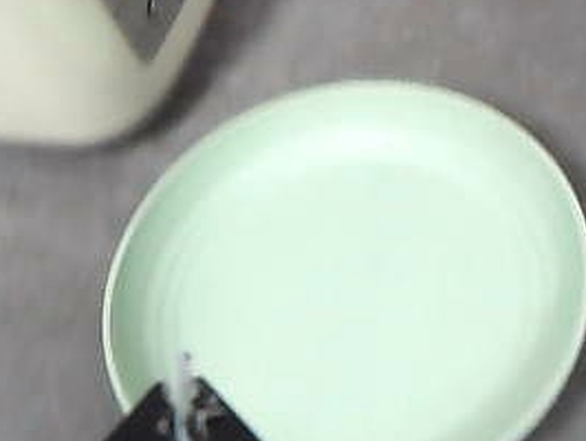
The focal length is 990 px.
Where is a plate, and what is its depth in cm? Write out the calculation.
Location: (364, 256)
Edge pixels: (158, 183), (563, 383)
Apparent size = √((563 − 158)² + (383 − 183)²) = 452 px
Real size ≈ 19.3 cm
Depth = focal length × real size / apparent size = 990 × 19.3 / 452 = 42.3 cm
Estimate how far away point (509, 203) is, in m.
0.41
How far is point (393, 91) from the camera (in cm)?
44.1
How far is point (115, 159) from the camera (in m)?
0.51
